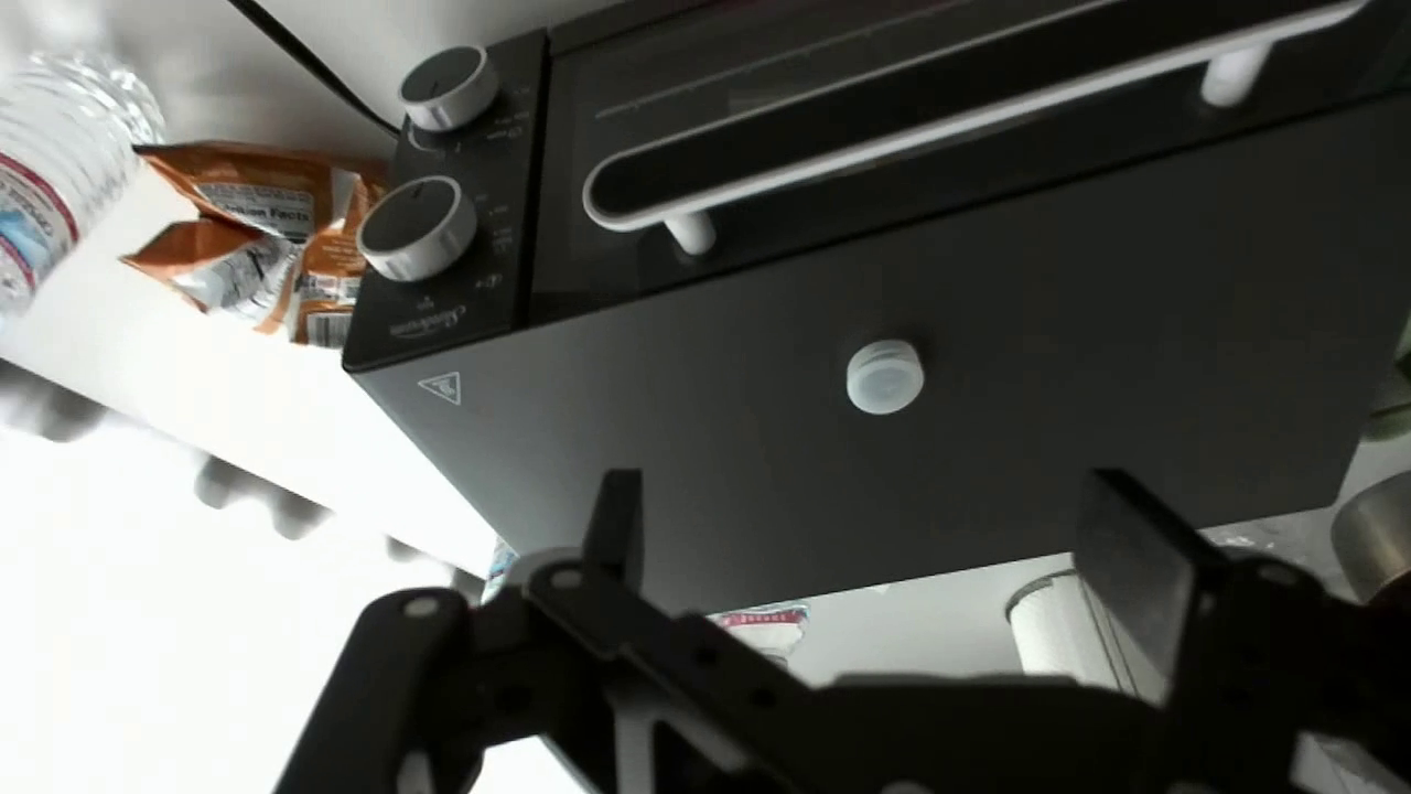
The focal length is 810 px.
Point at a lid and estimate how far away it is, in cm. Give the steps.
Pixel: (886, 378)
Opposite edges: (845, 387), (921, 368)
Size in pixels = √((921 − 845)² + (387 − 368)²) = 78 px
Physical size ≈ 2.6 cm
Depth = focal length × physical size ÷ size in pixels = 810 × 2.6 ÷ 78 = 27.0 cm
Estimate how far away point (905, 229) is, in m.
0.246
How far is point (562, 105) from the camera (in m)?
0.339
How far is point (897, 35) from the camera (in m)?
0.303
